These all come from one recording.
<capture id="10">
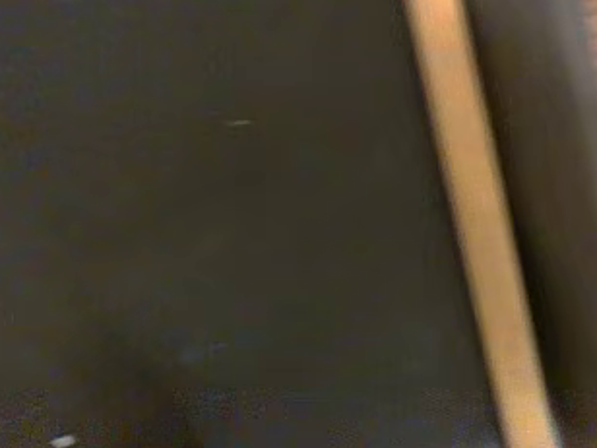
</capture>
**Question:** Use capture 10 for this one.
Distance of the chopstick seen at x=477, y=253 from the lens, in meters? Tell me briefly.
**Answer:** Looks like 0.103 meters.

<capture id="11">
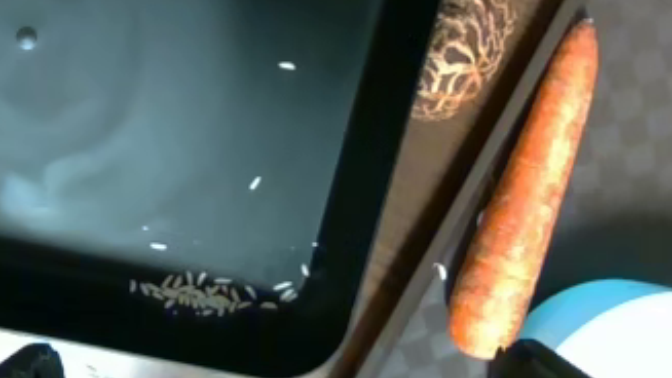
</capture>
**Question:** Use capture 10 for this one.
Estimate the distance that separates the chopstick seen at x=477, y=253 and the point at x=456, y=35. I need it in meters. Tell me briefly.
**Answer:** Straight line: 0.036 meters.

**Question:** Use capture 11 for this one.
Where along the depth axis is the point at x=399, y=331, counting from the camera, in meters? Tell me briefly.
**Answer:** 0.287 meters or so.

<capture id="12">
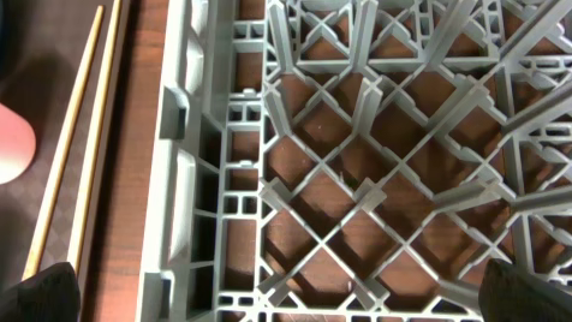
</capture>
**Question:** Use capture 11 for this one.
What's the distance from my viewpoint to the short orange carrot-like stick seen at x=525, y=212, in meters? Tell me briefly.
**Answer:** 0.262 meters.

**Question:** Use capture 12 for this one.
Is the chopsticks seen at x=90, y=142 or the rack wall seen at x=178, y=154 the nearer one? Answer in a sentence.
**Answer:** The rack wall is nearer the lens.

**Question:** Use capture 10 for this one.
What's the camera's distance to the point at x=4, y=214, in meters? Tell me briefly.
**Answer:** Roughly 0.099 meters.

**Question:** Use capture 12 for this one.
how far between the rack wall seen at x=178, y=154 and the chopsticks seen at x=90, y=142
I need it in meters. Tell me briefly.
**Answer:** 0.130 meters

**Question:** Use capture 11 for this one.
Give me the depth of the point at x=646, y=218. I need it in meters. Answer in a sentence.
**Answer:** The depth is 0.296 meters.

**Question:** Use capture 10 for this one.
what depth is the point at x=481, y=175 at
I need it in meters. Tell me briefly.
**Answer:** 0.103 meters or so.

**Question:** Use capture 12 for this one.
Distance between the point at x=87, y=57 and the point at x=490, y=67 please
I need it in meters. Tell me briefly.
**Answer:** Around 0.316 meters, point to point.

